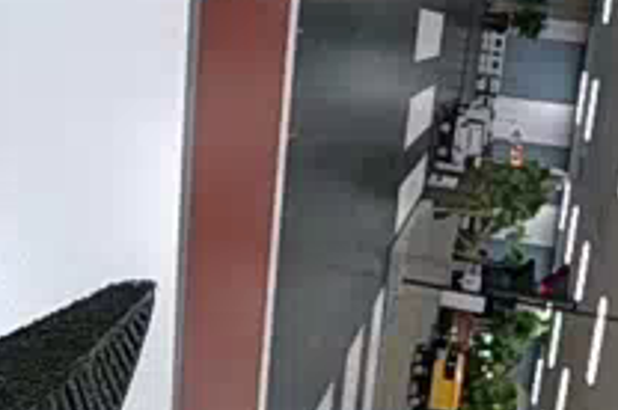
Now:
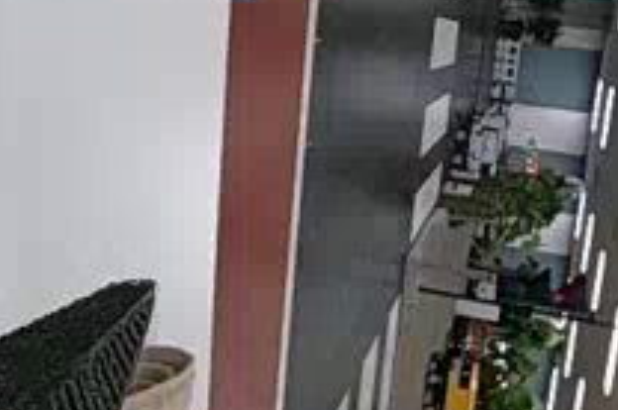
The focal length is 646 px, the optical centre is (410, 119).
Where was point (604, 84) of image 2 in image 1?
[588, 76]
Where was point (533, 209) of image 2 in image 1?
[517, 201]
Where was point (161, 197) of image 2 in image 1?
[118, 177]
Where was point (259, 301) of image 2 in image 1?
[242, 292]
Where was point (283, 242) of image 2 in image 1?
[266, 233]
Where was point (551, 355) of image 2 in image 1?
[535, 345]
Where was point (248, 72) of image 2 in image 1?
[228, 62]
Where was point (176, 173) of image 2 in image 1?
[134, 153]
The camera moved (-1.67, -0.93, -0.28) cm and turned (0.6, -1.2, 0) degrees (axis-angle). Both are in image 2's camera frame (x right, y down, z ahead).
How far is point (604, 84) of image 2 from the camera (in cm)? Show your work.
Match in image 1: (588, 76)
Lens distortion: small
With the camera's turn undone = (588, 76) rotated by (-0.6, 1.2, 0) degrees = (603, 83)
Disparity in x = 603 − 604 = -1 px, too small to triangulate
Depth by eye ≈ 1203.0 cm
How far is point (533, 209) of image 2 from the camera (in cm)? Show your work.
Match in image 1: (517, 201)
Lens distortion: small
With the camera's turn undone = (517, 201) rotated by (-0.6, 1.2, 0) degrees = (531, 208)
Disparity in x = 531 − 533 = -2 px, too small to triangulate
Depth by eye ≈ 923.3 cm
